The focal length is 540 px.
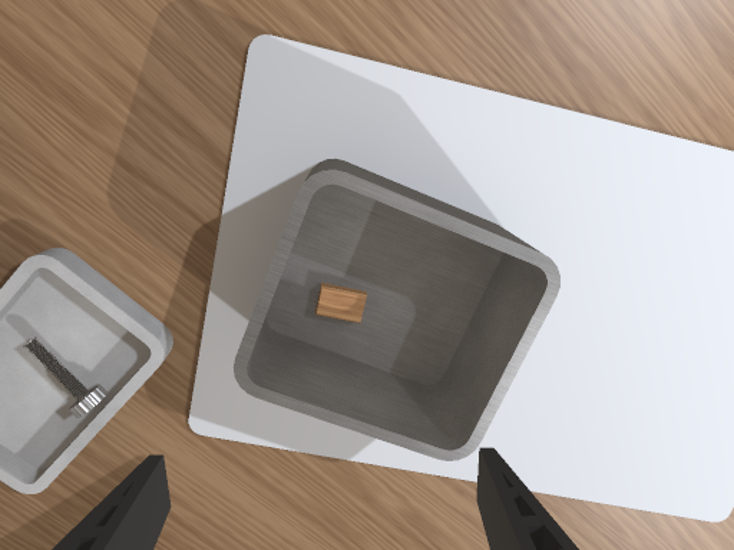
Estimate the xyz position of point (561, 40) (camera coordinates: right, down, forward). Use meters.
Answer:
(0.096, -0.116, 0.269)

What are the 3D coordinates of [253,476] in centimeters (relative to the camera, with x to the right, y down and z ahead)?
(-6.8, 12.1, 32.7)

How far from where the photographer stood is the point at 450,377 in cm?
29.7

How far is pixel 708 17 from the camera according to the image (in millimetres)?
270

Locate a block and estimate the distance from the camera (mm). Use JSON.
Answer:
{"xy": [340, 302], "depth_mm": 285}

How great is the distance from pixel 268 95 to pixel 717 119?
0.759ft

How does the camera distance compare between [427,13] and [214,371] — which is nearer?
[427,13]

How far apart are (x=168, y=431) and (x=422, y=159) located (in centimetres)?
21.1

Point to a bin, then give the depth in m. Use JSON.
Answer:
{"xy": [413, 320], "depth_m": 0.299}

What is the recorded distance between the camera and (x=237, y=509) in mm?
333

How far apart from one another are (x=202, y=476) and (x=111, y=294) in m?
0.124

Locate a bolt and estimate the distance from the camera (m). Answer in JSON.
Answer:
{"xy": [68, 380], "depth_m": 0.290}

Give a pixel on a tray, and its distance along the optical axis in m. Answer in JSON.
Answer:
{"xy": [75, 347], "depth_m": 0.297}

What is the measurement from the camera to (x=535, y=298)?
236 millimetres

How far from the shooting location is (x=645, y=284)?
0.995ft

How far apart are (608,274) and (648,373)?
0.224ft

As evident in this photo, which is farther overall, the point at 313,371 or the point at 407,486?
the point at 407,486

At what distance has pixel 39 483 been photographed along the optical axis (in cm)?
30.3

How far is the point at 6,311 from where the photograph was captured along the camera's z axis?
11.25 inches

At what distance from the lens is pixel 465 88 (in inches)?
10.65

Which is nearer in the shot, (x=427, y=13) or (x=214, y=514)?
(x=427, y=13)
